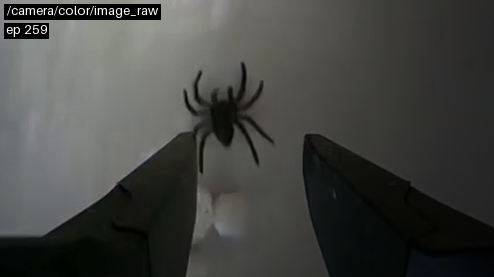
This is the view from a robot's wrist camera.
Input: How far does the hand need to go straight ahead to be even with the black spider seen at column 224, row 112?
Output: 24 millimeters
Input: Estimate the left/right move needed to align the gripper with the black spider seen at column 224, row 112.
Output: left 7 millimeters
